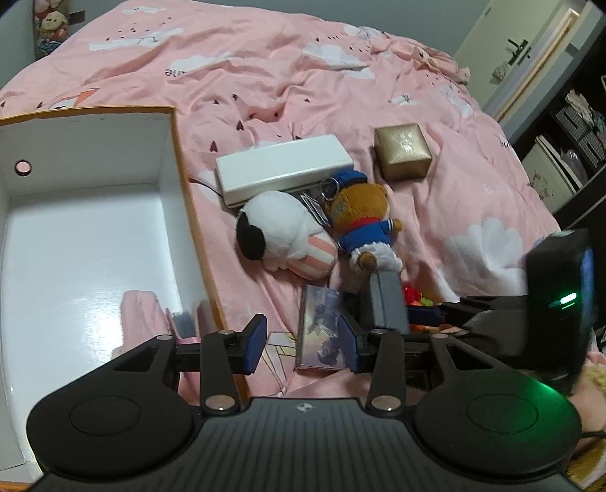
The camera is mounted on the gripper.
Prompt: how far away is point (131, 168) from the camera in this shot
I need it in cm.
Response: 27.7 centimetres

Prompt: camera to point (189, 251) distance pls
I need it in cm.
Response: 20.6 centimetres

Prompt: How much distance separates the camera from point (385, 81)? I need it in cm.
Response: 67.0 centimetres

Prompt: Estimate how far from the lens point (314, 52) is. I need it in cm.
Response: 56.2 centimetres

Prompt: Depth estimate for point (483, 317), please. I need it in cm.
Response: 16.6 centimetres

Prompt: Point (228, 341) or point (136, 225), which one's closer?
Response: point (228, 341)

